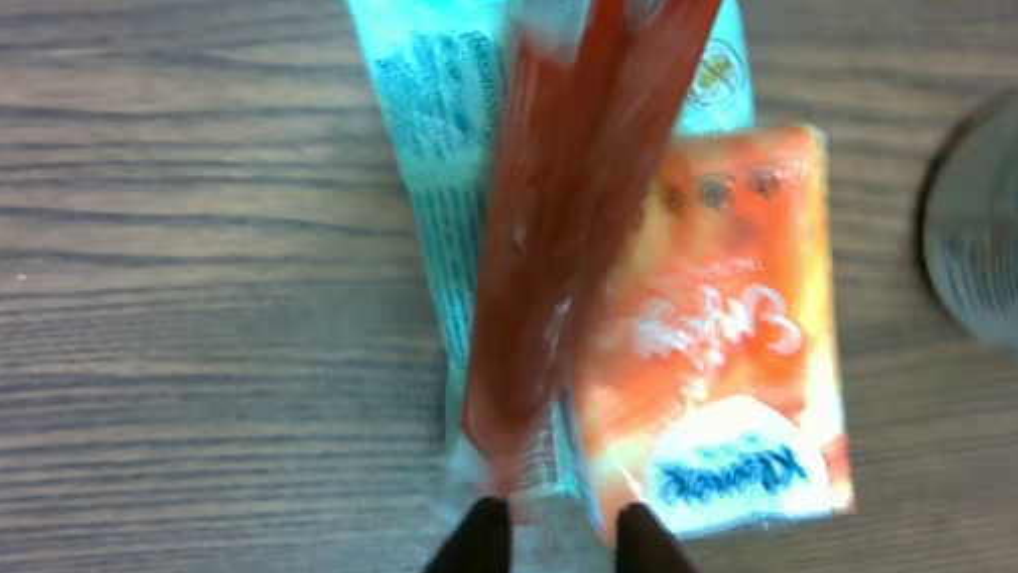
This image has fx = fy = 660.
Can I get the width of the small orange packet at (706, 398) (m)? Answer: 0.048 m
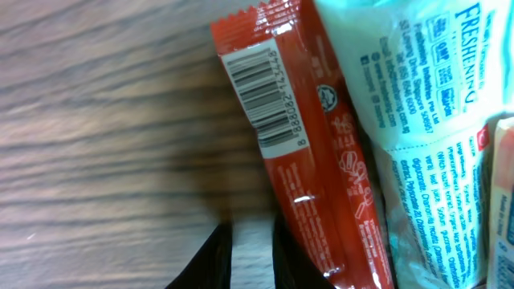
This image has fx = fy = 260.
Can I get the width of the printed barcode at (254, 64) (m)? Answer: 0.014 m
